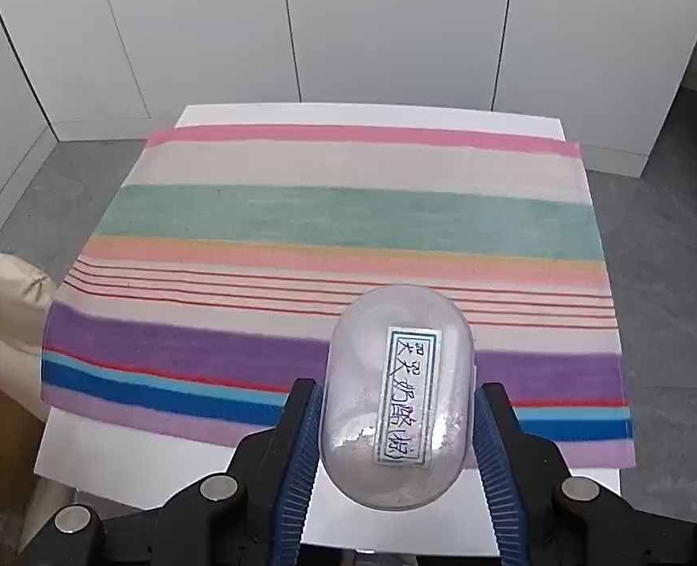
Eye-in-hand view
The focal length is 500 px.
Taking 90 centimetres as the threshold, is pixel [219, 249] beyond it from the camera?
No.
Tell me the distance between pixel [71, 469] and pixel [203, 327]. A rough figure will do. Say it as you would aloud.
Twenty-one centimetres.
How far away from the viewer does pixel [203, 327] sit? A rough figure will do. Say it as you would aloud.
Forty-eight centimetres.
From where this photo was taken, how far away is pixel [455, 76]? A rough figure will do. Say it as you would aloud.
One hundred four centimetres.
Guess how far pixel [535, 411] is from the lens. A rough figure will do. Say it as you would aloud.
Forty centimetres.
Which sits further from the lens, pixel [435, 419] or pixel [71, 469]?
Pixel [71, 469].
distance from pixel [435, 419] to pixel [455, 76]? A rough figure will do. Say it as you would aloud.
One hundred eight centimetres.
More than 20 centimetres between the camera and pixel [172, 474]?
Yes.
